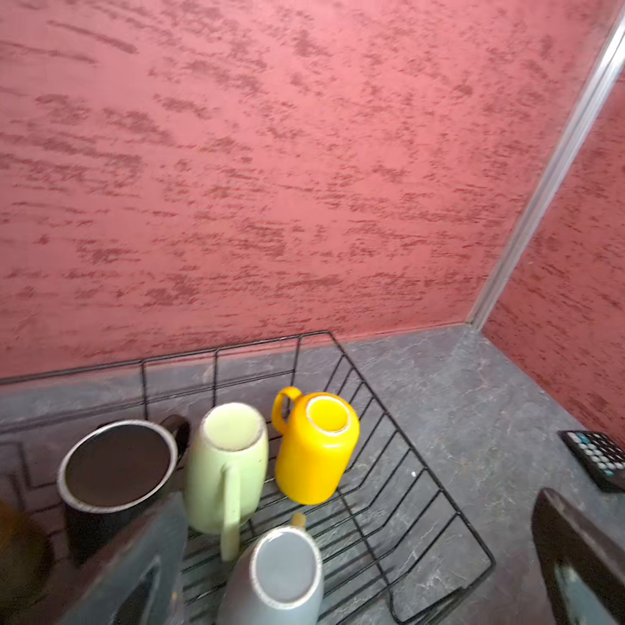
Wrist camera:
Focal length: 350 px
**In which lateral direction, left or right, does the pale green mug near (x=228, y=457) sit relative to the gripper?**
Left

**Side of the yellow mug near (x=318, y=433) with respect to the end effector: left or right?**
Left

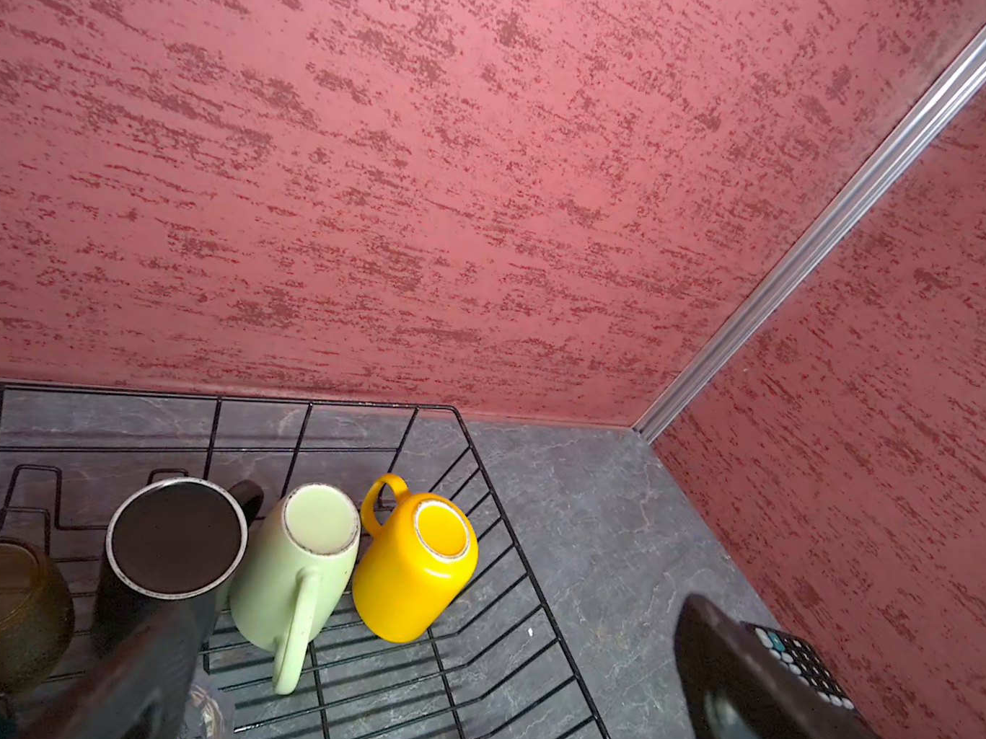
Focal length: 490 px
**In which lateral direction, left or right, does the black mug near (x=177, y=528) sit relative to the gripper?**
Left

**Side of the yellow mug near (x=412, y=574) with respect to the end effector: left or right?**
Left

